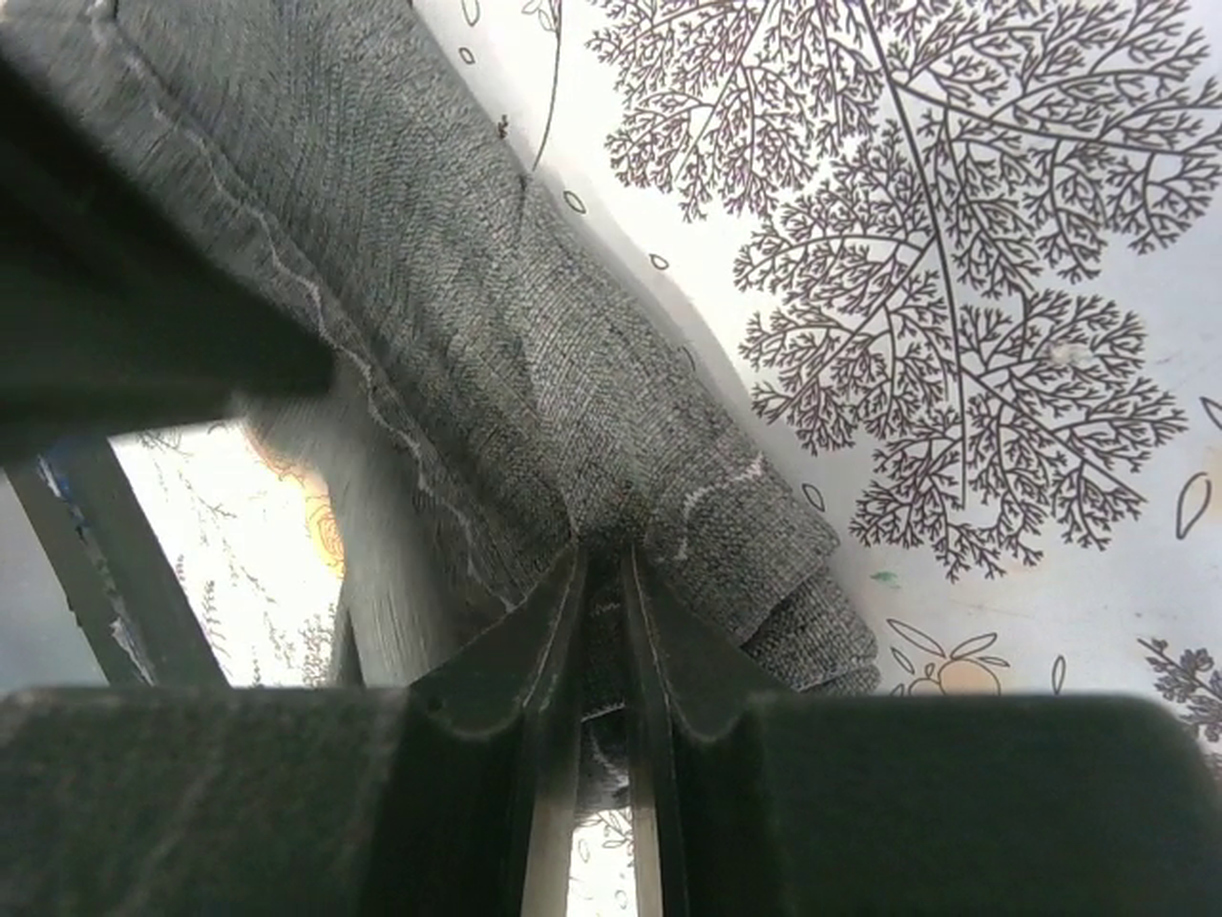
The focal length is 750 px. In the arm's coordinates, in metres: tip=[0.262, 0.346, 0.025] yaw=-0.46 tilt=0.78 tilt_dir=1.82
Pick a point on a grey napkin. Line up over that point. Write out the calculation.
Grey napkin: pixel (510, 415)
Spot straight below the gripper: (604, 563)
Gap right in the picture: about -0.022 m
Gap up in the picture: about 0.027 m
Picture right, in the arm's axes = (cos(yaw), sin(yaw)) = (cos(-0.46), sin(-0.46)) = (0.896, -0.444)
Picture up, in the arm's axes = (-sin(yaw), cos(yaw)) = (0.444, 0.896)
Move = gap right * picture right + gap up * picture up = -0.022 * (0.896, -0.444) + 0.027 * (0.444, 0.896) = (-0.008, 0.034) m
Target = tip + move = (0.262, 0.346) + (-0.008, 0.034) = (0.254, 0.380) m
Distance to move = sqrt((-0.008)^2 + 0.034^2) = 0.035 m
Lined up to begin with (within 0.02 m)? 0.035 >= 0.02, so no
